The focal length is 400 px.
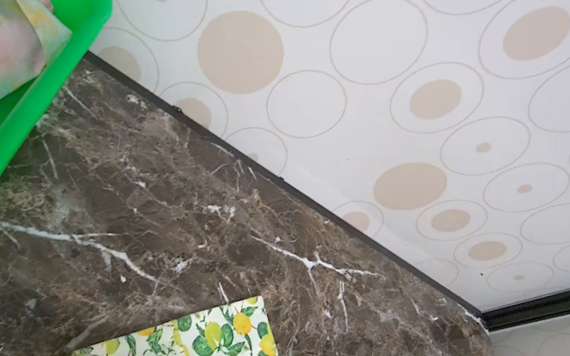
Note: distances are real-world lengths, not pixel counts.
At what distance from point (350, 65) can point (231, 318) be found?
313 millimetres

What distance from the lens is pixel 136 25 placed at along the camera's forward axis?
46.5 cm

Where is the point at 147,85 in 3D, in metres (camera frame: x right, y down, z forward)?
(-0.185, -0.115, 0.520)

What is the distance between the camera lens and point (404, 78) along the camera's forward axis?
0.52 metres

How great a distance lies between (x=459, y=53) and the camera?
1.638ft

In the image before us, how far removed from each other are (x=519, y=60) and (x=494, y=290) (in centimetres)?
51.0

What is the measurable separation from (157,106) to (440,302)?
23.52 inches

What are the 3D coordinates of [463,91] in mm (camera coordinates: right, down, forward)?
(209, -95, 536)

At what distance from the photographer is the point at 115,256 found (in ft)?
1.18

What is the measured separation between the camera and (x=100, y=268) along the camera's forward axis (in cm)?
34.6

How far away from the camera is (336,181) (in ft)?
2.16

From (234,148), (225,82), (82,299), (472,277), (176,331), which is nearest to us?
(82,299)

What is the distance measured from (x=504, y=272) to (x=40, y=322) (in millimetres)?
796

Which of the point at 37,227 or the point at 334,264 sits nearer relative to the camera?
the point at 37,227

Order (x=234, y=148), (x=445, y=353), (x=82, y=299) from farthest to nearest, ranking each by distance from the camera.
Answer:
(x=445, y=353) > (x=234, y=148) > (x=82, y=299)

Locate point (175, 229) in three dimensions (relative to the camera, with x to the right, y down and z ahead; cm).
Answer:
(-12.3, 5.3, 42.5)

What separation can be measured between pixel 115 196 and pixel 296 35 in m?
0.27

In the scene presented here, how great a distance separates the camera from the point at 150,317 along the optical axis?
0.36 meters

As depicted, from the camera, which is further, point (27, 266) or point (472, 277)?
point (472, 277)

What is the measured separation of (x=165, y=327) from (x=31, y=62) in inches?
10.36

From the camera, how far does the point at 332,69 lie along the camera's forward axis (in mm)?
514

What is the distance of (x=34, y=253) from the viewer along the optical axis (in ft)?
1.01
